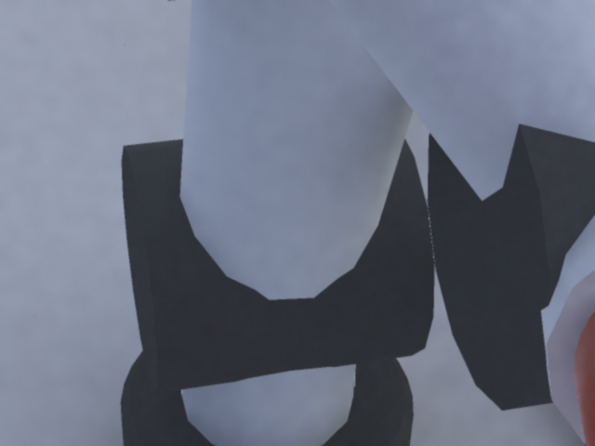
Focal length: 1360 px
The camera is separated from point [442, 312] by 673 millimeters.
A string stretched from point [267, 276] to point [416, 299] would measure 62 millimeters.
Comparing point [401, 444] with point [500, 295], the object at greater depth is point [401, 444].
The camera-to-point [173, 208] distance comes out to 481 millimeters.
